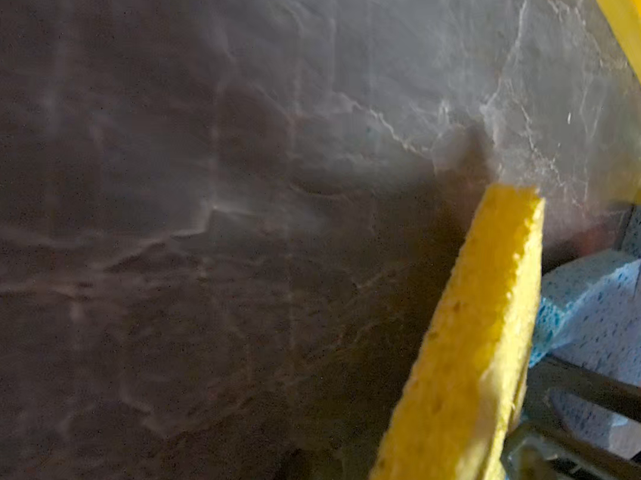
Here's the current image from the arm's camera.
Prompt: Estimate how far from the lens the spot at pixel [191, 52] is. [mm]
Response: 73 mm

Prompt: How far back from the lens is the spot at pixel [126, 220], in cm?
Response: 7.4 cm

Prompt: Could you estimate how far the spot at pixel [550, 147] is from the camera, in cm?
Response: 13.6 cm

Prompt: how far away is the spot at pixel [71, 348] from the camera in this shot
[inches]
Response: 2.9 in

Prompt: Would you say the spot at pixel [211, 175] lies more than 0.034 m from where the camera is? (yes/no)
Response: Yes

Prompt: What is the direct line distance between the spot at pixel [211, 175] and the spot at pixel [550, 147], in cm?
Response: 12.0 cm

